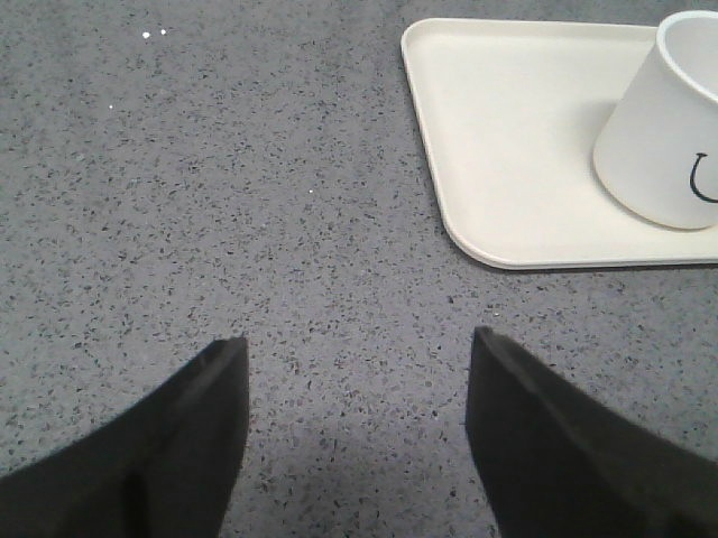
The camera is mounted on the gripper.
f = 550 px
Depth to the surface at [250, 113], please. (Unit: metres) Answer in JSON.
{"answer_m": 0.345}
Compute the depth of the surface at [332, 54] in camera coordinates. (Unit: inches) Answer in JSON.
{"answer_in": 15.3}
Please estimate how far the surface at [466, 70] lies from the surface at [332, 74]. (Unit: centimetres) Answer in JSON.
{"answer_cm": 9.6}
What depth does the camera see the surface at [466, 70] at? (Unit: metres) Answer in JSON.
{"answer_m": 0.393}
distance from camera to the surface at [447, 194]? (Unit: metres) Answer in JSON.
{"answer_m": 0.321}
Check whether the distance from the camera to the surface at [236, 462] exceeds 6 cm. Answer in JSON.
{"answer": true}
